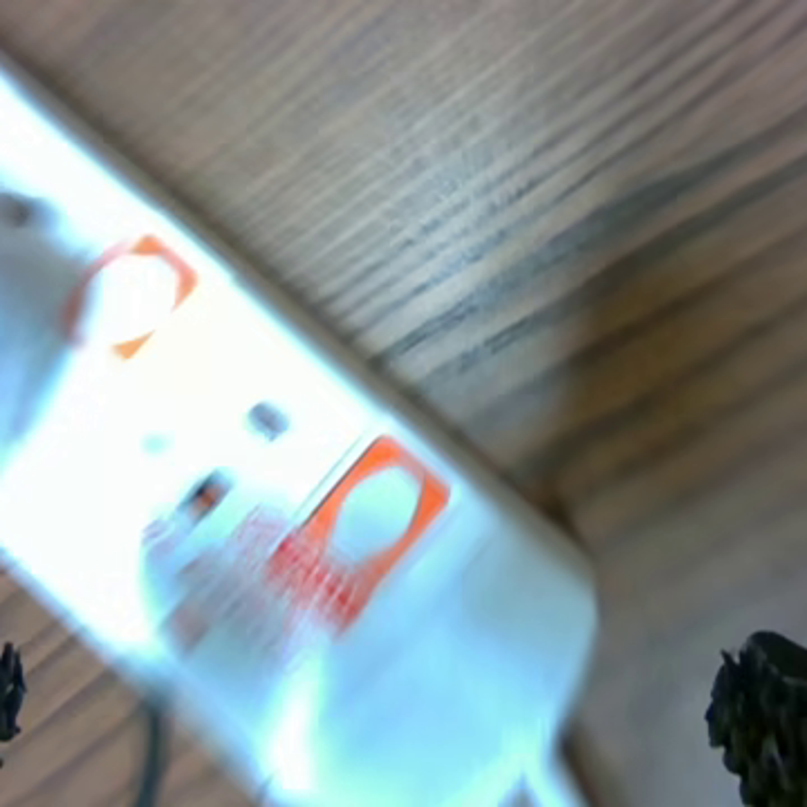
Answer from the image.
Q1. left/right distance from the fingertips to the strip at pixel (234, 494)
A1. 2.6 cm left

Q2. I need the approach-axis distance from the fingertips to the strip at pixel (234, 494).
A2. 3.4 cm

